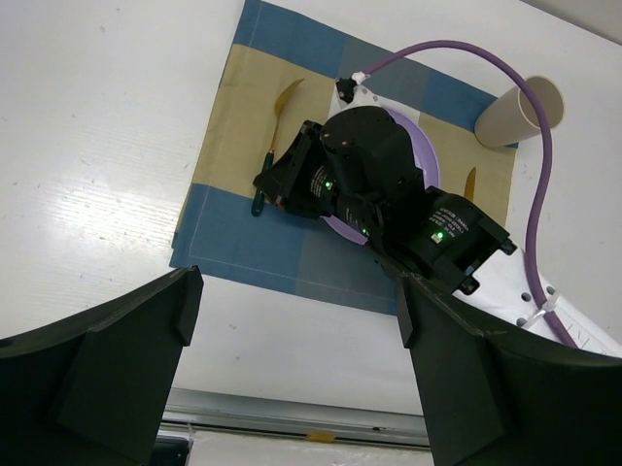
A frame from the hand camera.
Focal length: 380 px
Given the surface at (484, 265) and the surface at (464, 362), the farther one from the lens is the surface at (484, 265).
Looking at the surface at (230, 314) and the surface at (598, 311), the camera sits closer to the surface at (230, 314).
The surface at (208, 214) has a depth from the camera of 48.4 cm.
